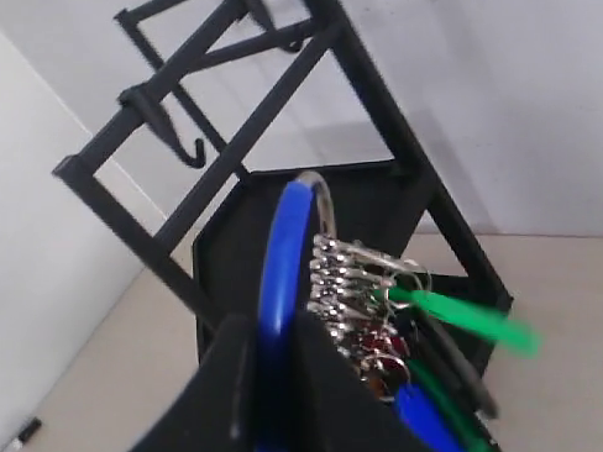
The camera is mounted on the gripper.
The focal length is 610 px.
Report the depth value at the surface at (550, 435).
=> About 0.485 meters.
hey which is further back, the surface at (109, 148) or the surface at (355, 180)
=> It would be the surface at (355, 180).
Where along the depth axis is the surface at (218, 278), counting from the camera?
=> 0.559 meters or so.
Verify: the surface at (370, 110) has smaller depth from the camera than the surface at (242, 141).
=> nope
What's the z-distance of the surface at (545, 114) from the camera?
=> I'd say 0.503 meters.
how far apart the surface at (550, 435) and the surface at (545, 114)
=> Best guess: 0.250 meters.
